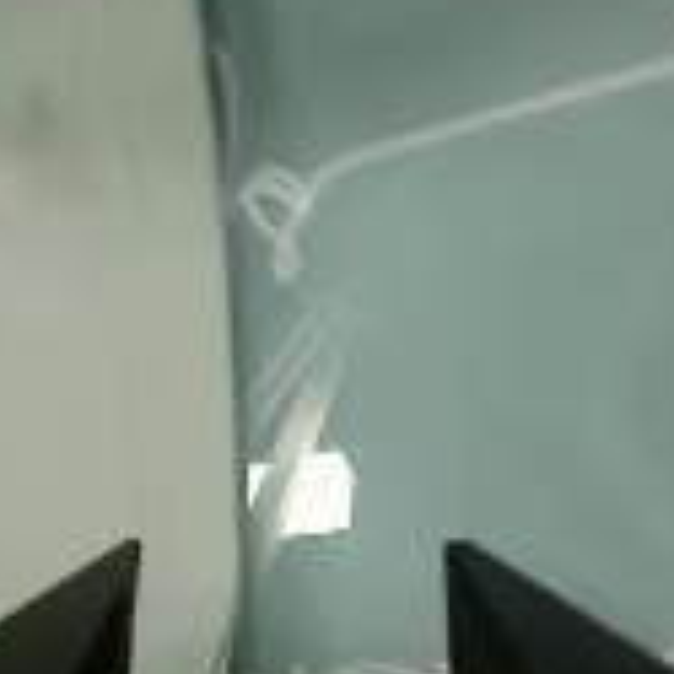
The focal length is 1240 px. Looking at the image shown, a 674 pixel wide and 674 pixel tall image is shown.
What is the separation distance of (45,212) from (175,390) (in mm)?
45

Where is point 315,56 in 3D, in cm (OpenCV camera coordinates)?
(-0.4, -4.7, 20.6)

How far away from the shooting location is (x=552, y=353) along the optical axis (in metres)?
0.222

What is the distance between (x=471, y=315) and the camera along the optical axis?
223mm

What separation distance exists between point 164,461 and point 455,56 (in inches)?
4.49

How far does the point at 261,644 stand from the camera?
290mm

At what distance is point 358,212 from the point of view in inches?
8.63

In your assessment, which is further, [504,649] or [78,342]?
[78,342]

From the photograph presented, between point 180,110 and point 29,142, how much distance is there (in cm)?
3.4

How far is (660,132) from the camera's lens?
0.195m

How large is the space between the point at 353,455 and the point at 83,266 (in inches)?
2.60

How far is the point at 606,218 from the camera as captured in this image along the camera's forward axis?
20.5 cm

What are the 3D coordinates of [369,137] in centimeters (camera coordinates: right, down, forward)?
(0.5, -3.4, 21.1)

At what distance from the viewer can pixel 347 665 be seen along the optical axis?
0.285 m

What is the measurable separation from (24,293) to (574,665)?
0.491 ft

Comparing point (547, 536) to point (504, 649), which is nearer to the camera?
point (504, 649)

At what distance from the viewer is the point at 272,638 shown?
0.943 ft

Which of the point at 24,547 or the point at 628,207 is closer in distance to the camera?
the point at 628,207

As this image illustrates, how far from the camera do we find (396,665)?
0.280 metres

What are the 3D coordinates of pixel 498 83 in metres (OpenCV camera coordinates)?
(0.026, -0.041, 0.199)
